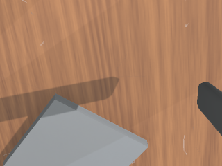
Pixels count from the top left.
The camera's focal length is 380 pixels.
- hand-cam up/down offset from the tool axis to the tile seen at column 73, row 151: down: 4.3 centimetres
- the tile seen at column 73, row 151 axial distance ahead of gripper: 3.2 centimetres
- lateral move to align with the tile seen at column 73, row 151: right: 0.4 centimetres
